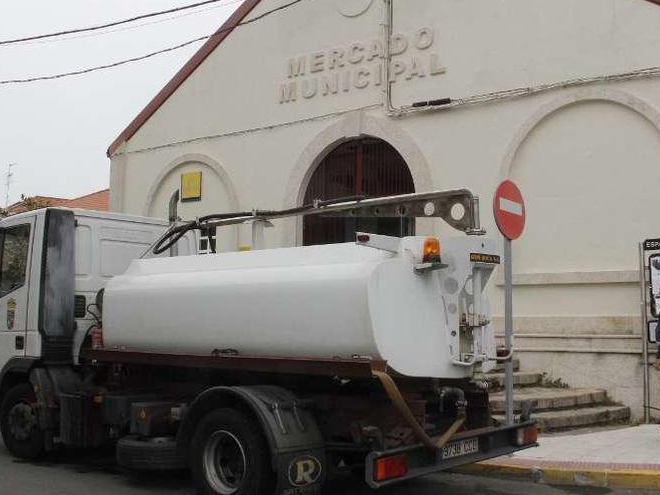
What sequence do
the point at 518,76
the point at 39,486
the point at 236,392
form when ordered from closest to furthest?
the point at 236,392 < the point at 39,486 < the point at 518,76

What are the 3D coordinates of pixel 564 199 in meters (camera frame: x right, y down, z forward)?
(3.16, -0.65, 10.54)

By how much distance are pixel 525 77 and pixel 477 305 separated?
19.7 ft

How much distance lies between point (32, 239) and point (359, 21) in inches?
279

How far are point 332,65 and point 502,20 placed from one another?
10.2ft

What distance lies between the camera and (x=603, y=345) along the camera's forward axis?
32.5 feet

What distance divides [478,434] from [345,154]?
8058mm

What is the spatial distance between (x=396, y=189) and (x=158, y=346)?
22.1 feet

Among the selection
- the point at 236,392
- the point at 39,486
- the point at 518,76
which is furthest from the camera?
the point at 518,76

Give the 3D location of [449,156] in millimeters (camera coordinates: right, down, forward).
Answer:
(1792, -1365, 11753)

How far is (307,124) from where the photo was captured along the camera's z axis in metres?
13.5

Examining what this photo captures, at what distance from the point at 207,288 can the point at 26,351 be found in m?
2.61

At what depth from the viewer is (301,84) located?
13.6m

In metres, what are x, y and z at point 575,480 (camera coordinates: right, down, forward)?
(2.12, 2.02, 6.76)

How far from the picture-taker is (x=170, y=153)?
51.6 ft

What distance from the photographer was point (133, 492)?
6568 millimetres

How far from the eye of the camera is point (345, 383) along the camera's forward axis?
586 centimetres

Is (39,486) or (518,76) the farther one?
(518,76)

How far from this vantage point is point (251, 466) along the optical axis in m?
5.50

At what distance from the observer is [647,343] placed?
9.45 m

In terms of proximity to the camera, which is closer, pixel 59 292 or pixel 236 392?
pixel 236 392

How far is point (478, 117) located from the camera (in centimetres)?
1145

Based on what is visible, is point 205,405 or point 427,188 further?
point 427,188
